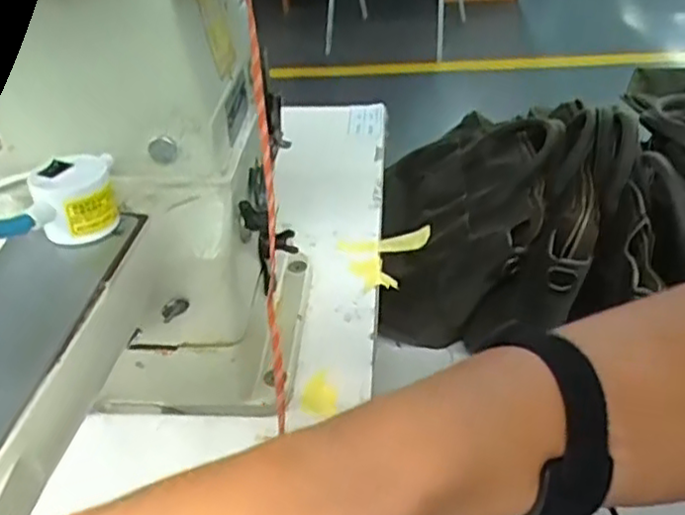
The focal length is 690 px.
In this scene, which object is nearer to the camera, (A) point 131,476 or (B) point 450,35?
(A) point 131,476

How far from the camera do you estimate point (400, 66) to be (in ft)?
8.95

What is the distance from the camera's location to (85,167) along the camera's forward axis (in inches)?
13.06

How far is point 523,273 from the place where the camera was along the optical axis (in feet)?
2.12

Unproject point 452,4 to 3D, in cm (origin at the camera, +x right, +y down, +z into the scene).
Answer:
(41.6, -95.3, 261.1)

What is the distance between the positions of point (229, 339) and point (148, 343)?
4.9cm

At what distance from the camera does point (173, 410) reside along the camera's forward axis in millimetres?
442

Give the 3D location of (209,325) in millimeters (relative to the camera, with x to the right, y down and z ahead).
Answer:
(-77, 39, 403)

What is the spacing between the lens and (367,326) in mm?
511

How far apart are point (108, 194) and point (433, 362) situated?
1.769 ft

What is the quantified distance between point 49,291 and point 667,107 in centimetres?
65.8

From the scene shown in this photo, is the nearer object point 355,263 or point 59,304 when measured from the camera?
point 59,304

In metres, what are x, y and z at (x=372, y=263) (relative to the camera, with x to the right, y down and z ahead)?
(0.025, 0.005, 0.573)

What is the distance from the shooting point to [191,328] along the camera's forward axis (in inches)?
15.94

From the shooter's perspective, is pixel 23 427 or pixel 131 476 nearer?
pixel 23 427

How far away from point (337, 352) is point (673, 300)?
0.24 m

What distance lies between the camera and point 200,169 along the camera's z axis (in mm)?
368

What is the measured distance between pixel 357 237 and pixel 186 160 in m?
0.28

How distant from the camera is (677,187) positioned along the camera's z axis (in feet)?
2.09

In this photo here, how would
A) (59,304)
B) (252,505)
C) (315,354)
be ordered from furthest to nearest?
(315,354)
(59,304)
(252,505)

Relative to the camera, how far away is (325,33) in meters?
2.85

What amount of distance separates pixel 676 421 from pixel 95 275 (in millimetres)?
253

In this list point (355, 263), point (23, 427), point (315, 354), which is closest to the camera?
point (23, 427)
